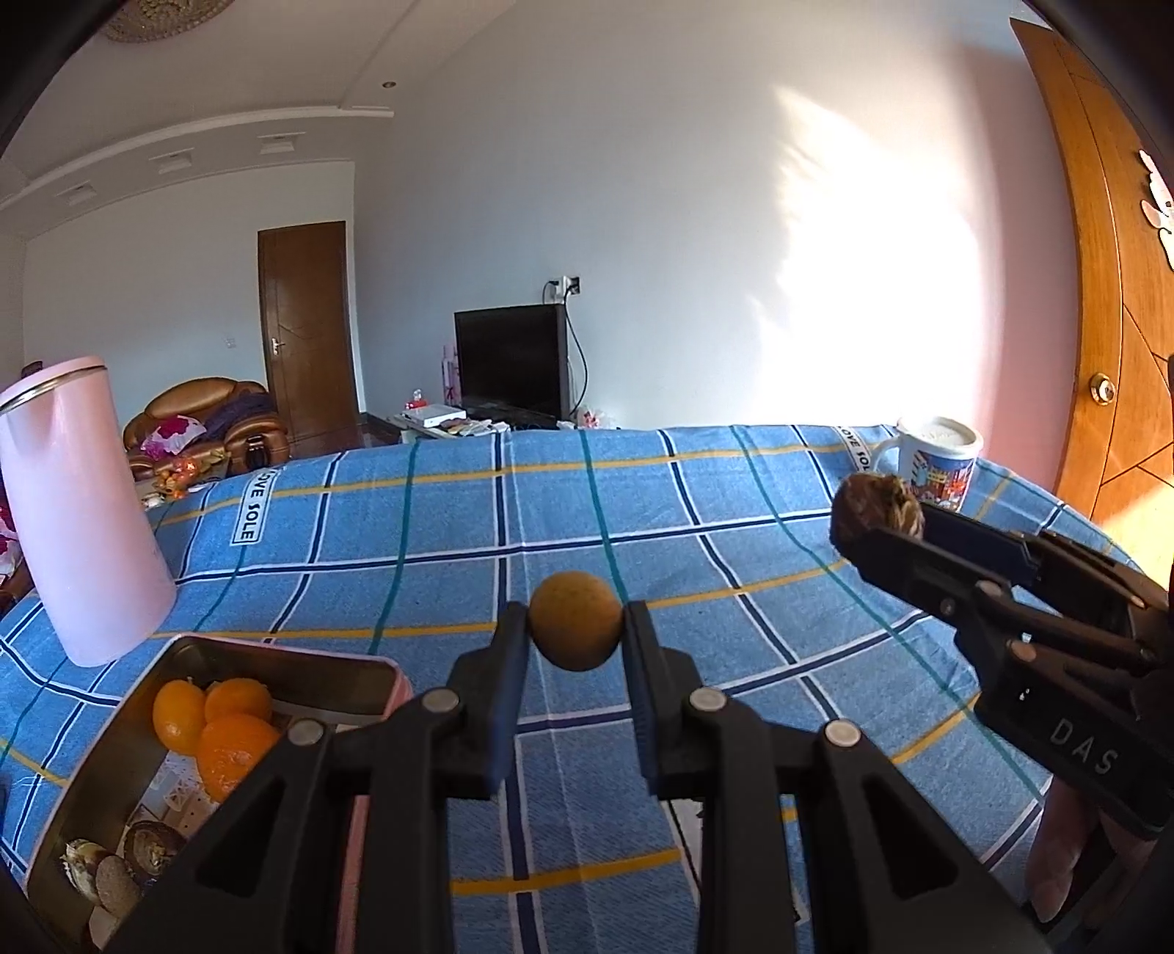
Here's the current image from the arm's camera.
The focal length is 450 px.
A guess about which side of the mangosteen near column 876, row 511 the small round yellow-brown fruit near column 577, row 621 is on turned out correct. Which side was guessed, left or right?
Left
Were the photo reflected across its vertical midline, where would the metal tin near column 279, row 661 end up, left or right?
Right
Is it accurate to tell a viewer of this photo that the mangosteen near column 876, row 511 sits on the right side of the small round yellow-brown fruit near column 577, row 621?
Yes
